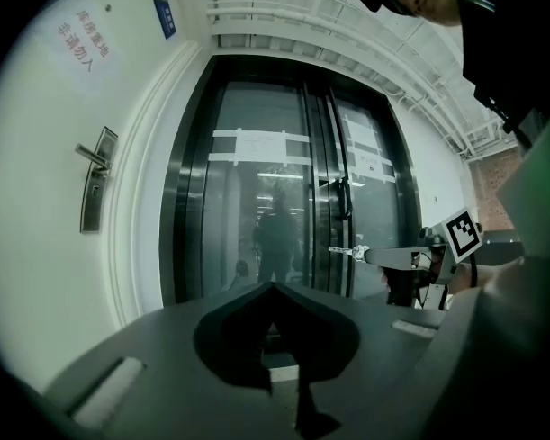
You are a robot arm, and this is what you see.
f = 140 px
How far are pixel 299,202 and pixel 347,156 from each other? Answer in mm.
450 mm
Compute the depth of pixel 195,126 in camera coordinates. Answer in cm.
65.0 cm
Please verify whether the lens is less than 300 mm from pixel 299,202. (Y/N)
N
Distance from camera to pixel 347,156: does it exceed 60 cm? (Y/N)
Y
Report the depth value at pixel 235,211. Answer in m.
0.725 m
